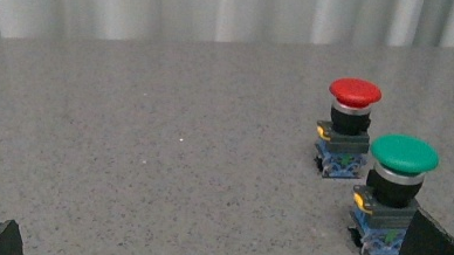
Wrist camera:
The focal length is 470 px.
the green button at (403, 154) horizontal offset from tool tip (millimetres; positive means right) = 135
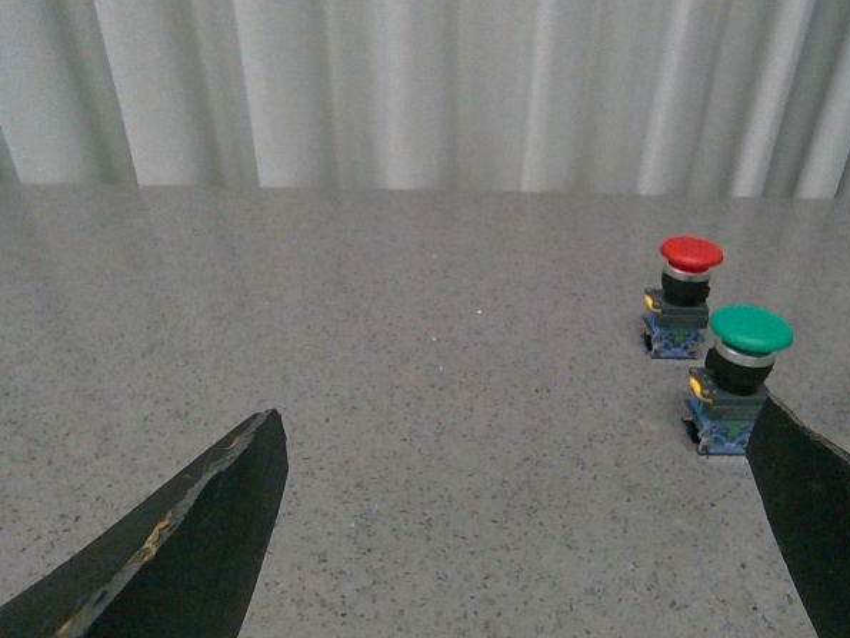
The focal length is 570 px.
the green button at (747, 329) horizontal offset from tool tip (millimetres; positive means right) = 134
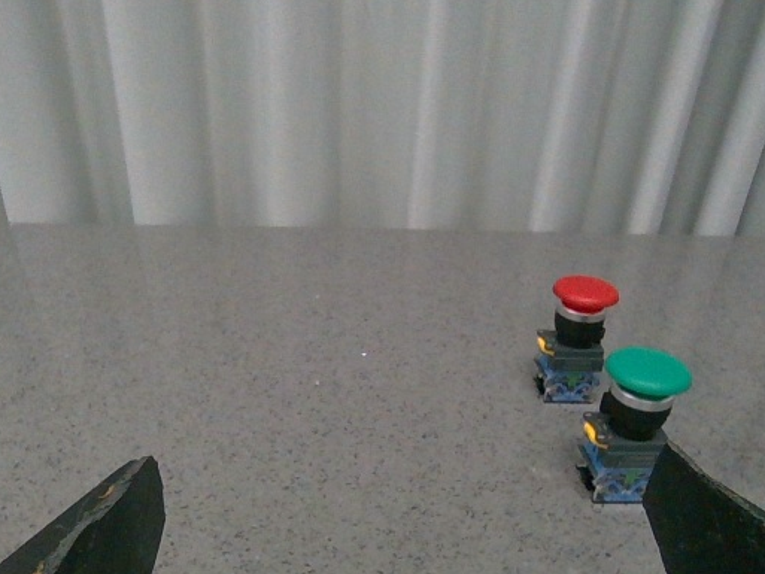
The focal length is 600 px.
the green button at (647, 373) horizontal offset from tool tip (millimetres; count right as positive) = 135
